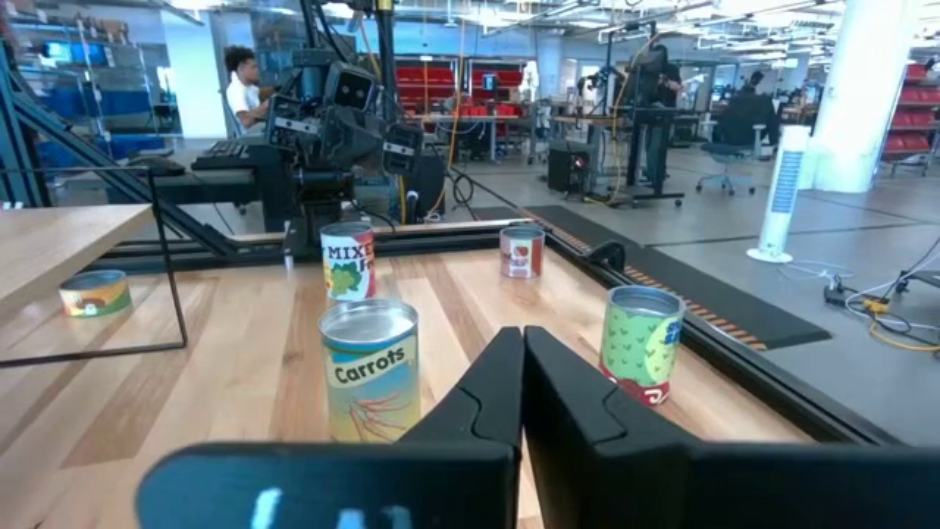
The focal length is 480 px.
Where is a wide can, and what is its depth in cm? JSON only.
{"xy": [367, 328], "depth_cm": 31.9}
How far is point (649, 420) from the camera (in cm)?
6.5
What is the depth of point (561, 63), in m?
5.00
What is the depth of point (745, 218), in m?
4.59
